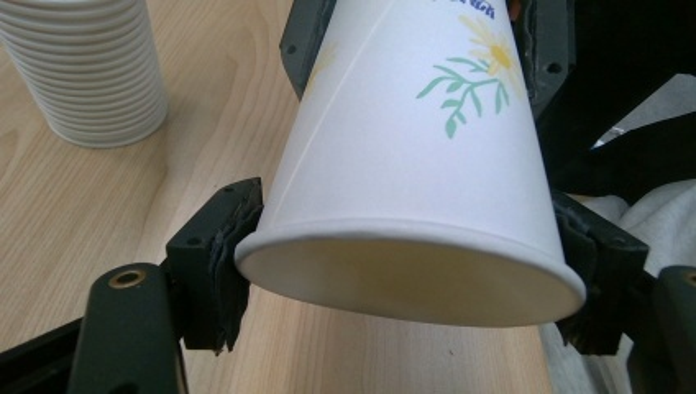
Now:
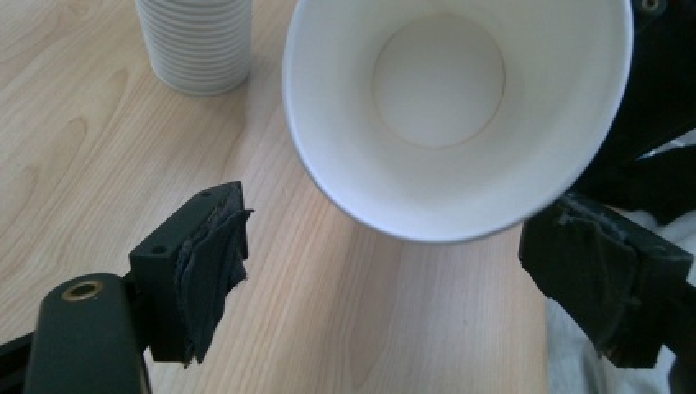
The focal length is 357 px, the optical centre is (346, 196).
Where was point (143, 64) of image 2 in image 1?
[38, 122]
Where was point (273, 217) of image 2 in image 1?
hidden
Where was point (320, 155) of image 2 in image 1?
moved
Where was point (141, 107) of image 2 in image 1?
[37, 170]
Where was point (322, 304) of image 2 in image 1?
[280, 365]
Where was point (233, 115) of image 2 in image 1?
[153, 163]
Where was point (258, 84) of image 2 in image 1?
[179, 126]
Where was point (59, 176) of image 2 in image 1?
out of view
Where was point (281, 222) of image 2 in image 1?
hidden
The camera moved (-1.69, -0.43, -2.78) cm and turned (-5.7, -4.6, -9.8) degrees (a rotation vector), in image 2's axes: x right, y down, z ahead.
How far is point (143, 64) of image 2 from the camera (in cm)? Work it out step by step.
Same point in image 1: (38, 122)
Lens distortion: small
With the camera's turn undone = (38, 122) rotated by (5.7, 4.6, 9.8) degrees = (95, 42)
Parallax in x = 95 - 143 = -48 px
Pixels from centre = 95 - 346 = -251 px
Depth = (focal length × move right - pixels from centre × move ahead) / parallax = (357 × (-1.69) - (-251) × (-2.78)) / (-48) = (-603.33 - 697.78) / (-48) = -1301.11 / (-48) = 27.1 cm
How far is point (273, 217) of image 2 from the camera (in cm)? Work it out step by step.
Same point in image 1: hidden, so can't triangulate
Depth ≈ 23.6 cm
